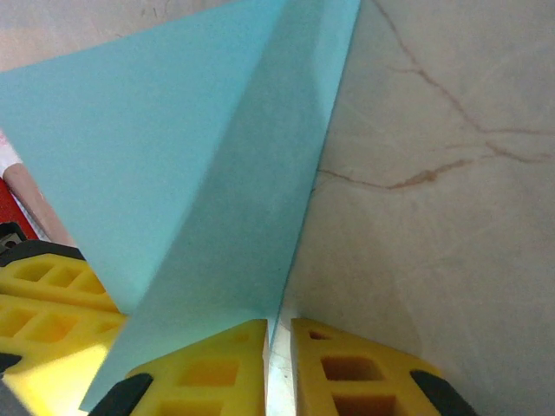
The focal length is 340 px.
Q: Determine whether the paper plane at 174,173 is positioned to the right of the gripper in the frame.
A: no
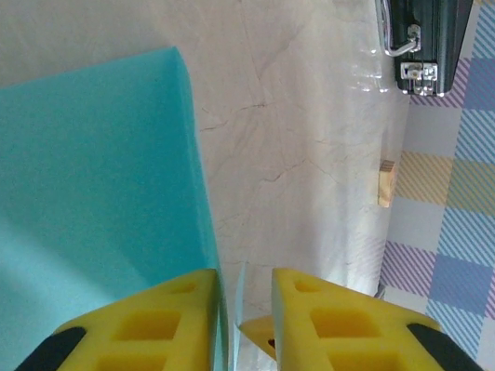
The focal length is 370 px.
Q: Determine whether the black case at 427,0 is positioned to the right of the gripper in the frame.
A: yes
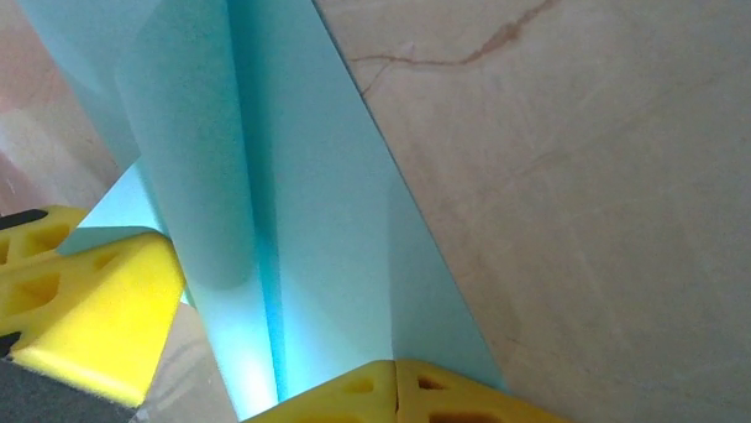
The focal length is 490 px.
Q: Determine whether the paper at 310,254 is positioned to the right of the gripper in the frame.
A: no
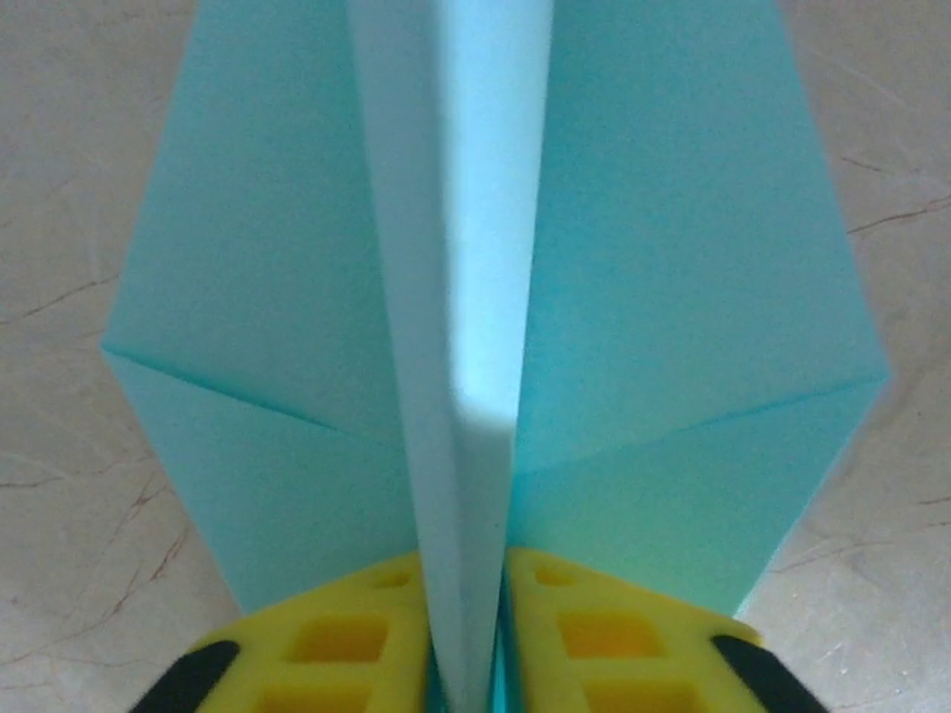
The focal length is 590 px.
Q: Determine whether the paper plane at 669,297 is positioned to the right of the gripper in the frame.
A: yes
